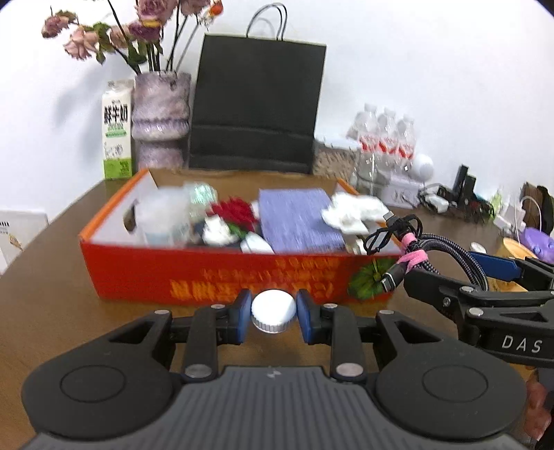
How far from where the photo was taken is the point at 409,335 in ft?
0.268

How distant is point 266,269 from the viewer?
219 mm

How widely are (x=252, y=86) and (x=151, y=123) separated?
0.219 m

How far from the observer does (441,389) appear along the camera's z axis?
0.043 m

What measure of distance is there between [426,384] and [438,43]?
0.858m

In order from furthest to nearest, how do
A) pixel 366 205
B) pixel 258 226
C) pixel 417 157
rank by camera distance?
1. pixel 417 157
2. pixel 258 226
3. pixel 366 205

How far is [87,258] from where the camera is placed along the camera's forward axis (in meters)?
0.189

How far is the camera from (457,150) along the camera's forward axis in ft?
2.165

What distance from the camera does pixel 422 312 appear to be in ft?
0.856

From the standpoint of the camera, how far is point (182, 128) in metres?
0.494

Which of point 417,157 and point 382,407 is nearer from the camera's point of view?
point 382,407

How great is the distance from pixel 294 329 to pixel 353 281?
7.4cm

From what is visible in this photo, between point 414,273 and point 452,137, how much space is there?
763 millimetres

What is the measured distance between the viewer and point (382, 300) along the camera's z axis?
273 millimetres

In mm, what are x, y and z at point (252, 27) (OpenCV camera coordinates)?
(-53, -486, 471)

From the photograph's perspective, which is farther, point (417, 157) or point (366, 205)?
point (417, 157)

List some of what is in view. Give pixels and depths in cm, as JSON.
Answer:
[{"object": "black paper bag", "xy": [256, 107], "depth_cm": 47.6}, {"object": "white bottle cap", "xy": [274, 311], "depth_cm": 13.0}, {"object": "red cardboard box", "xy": [222, 273], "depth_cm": 21.5}, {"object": "milk carton", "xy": [118, 128], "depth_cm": 46.9}]

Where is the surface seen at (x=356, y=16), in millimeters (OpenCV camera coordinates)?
(208, -547, 461)
